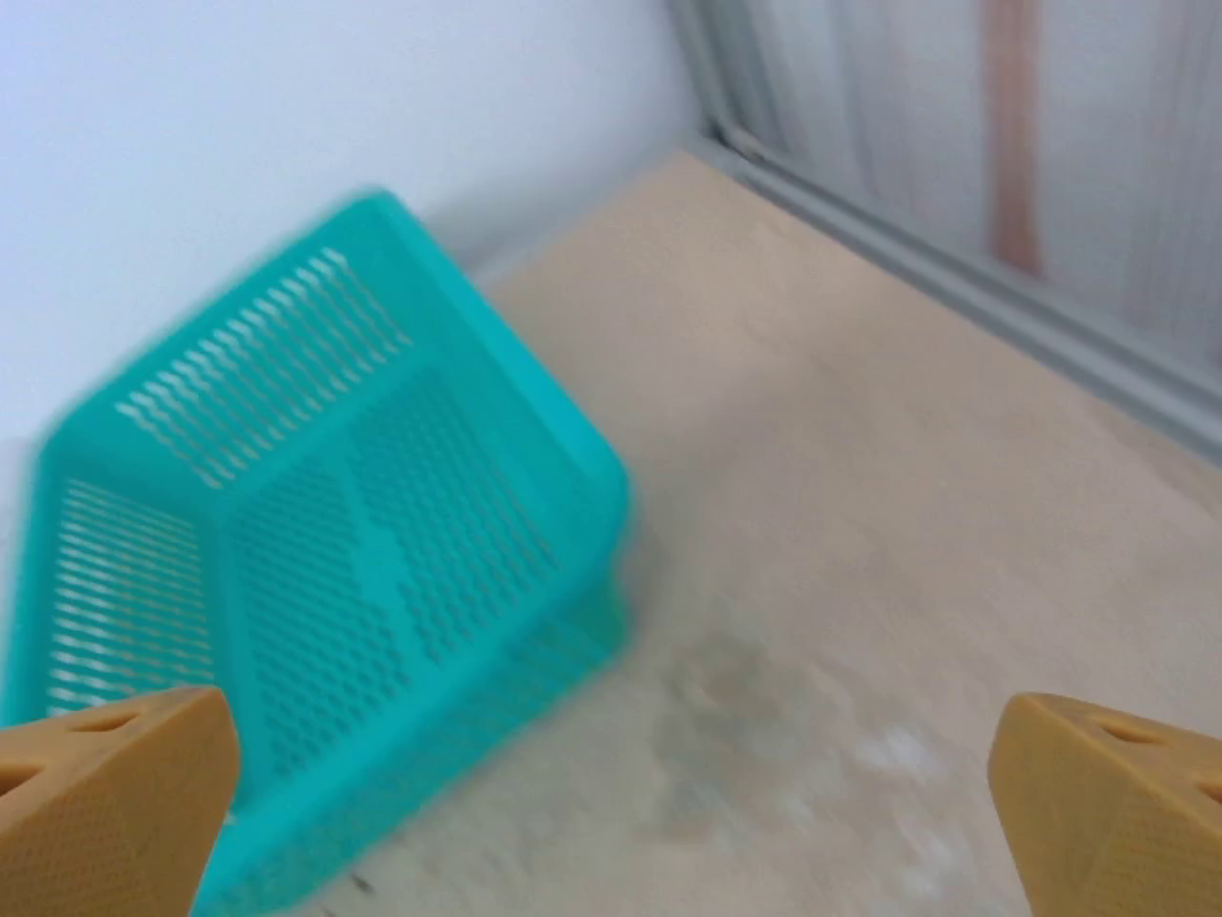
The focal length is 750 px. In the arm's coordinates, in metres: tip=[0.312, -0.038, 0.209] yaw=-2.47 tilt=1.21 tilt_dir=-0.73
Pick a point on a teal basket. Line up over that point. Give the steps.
Teal basket: at (337, 511)
Spot straight below the gripper: below the image
Gap right in the image ≈ -0.263 m
Gap up in the image ≈ 0.231 m
Image right, in the arm's axes = (cos(yaw), sin(yaw)) = (cos(-2.47), sin(-2.47)) = (-0.783, -0.622)
Image up, in the arm's axes = (-sin(yaw), cos(yaw)) = (0.622, -0.783)
Move = gap right · image right + gap up · image up = -0.263 · (-0.783, -0.622) + 0.231 · (0.622, -0.783) = (0.350, -0.017) m
Goal = tip + move = (0.312, -0.038) + (0.350, -0.017) = (0.662, -0.055) m
Distance to move = √(0.350² + (-0.017)²) = 0.350 m
Lined up before the move (within 0.02 m)? 0.350 ≥ 0.02, so no
